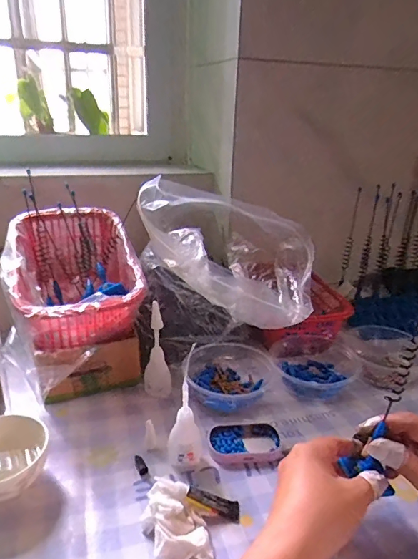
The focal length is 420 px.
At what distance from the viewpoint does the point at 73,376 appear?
0.526 meters

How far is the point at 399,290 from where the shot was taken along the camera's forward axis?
0.761 m

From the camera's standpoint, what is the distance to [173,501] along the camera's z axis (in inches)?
14.78

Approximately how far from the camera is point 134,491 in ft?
1.350

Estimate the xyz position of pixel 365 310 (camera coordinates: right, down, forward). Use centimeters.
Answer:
(28.7, 5.6, 77.4)

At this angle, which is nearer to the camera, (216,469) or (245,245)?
(216,469)

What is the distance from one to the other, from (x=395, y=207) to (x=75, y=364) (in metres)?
0.539

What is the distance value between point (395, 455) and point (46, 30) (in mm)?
1104

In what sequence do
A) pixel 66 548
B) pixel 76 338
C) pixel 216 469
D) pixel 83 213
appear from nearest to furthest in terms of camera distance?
1. pixel 66 548
2. pixel 216 469
3. pixel 76 338
4. pixel 83 213

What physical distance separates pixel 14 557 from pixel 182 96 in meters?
0.816

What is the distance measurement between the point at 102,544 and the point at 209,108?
690 mm

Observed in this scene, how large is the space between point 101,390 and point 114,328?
0.087 metres

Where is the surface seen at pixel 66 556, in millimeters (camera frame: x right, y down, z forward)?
(-119, 231, 353)

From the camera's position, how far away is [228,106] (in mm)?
695

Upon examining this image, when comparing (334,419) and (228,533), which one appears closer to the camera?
(228,533)

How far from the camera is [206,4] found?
2.491 ft

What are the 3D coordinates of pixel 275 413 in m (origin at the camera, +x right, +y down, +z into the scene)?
(0.081, 0.163, 0.514)

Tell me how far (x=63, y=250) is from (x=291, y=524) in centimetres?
47.9

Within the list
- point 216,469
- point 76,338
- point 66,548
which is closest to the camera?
point 66,548

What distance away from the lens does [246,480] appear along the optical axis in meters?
0.426

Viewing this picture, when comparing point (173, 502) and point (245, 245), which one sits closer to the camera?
point (173, 502)

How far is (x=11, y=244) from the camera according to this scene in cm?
54.9

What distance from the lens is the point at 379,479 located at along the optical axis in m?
0.354
